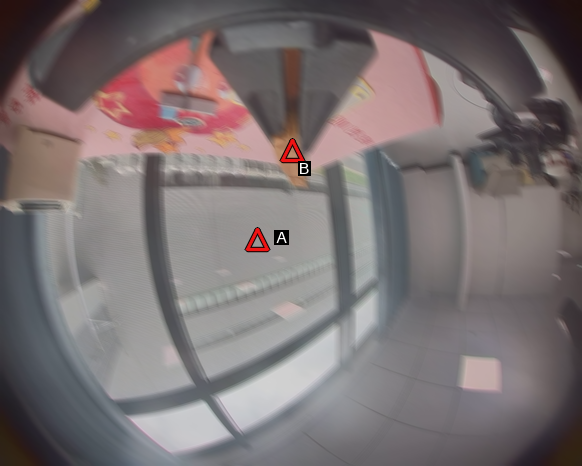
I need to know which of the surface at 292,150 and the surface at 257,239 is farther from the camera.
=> The surface at 257,239
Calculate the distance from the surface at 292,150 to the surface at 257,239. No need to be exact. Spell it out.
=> Ninety-eight centimetres
